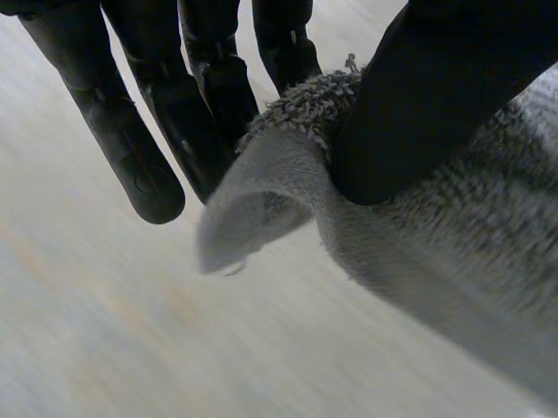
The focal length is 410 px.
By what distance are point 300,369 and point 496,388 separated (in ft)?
0.775

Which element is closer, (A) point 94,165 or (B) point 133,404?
(B) point 133,404

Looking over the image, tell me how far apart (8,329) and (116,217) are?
0.188m

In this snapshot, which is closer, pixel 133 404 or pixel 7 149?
pixel 133 404

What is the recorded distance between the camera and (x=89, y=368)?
475mm

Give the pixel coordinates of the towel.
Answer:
(469, 267)

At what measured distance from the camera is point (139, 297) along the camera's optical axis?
1.637 ft

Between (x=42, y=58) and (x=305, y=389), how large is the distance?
591 millimetres

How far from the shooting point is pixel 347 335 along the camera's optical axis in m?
0.497

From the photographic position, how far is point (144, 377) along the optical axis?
47.5cm

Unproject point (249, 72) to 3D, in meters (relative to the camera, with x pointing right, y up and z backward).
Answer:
(-0.043, 0.199, -0.587)

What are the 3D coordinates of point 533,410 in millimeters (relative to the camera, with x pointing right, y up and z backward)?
(301, -238, -484)

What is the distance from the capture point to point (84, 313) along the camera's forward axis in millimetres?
491

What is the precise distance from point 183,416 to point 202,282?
0.156 m

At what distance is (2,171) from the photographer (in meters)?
0.536

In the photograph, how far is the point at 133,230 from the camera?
0.520 meters

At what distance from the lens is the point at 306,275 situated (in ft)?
1.685
